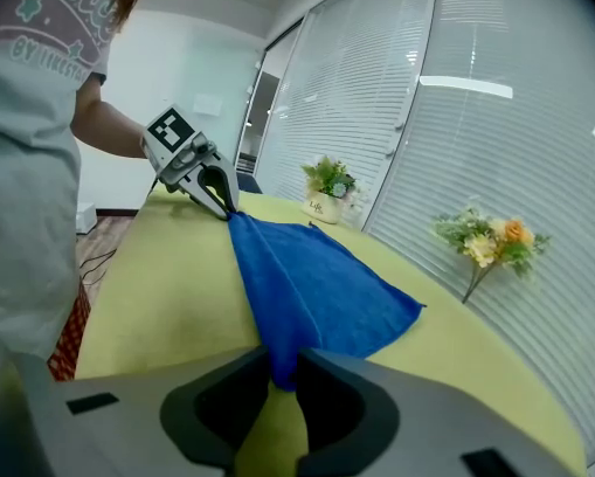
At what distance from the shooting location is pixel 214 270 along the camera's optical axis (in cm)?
16.7

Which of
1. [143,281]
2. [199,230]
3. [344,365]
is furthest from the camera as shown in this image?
[199,230]

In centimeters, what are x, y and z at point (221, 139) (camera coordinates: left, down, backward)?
(85.4, -117.0, -184.6)

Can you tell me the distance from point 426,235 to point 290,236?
1.320 feet

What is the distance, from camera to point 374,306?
193mm

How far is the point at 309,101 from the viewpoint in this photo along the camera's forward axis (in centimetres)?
89.0

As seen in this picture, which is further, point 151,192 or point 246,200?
point 246,200

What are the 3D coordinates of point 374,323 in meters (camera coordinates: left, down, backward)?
(-0.083, 0.087, -0.166)

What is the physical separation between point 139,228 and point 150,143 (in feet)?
0.400

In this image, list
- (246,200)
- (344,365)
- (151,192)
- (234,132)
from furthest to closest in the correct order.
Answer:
1. (234,132)
2. (246,200)
3. (151,192)
4. (344,365)

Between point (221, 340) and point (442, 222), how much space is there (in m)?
0.474

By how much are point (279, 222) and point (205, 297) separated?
27.4cm

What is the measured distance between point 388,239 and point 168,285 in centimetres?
57.6

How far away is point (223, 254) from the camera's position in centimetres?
20.1

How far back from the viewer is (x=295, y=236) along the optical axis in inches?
11.76

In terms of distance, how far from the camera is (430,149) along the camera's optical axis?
435mm

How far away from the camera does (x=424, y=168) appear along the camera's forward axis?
453 mm

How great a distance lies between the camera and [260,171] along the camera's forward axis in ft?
4.351

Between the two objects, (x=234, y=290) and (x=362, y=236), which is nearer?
(x=234, y=290)

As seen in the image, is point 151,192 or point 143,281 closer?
point 143,281

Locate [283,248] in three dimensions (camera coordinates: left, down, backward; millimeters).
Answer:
(19, 13, -240)

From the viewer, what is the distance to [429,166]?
442 millimetres

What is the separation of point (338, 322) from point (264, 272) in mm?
82
